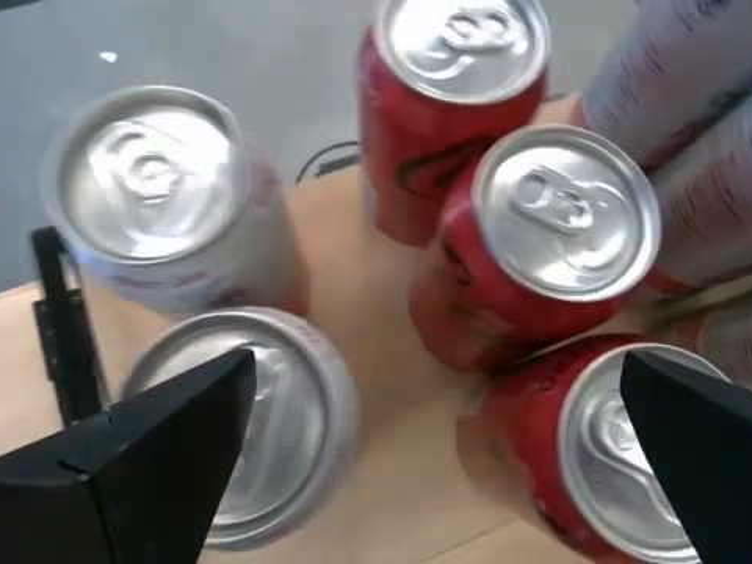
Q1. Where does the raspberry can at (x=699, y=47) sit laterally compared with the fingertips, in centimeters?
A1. Right: 9 centimeters

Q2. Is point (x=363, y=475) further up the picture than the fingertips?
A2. No

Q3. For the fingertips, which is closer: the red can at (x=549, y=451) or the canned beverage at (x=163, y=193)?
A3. The red can

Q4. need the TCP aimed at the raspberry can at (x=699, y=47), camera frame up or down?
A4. Up

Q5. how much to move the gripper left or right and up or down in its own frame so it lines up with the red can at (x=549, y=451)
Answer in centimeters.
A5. Right: 3 centimeters, then down: 3 centimeters

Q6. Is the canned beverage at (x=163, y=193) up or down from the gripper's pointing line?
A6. Up

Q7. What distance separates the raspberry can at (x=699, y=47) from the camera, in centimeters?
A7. 17 centimeters

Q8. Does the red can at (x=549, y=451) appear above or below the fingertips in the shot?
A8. Below

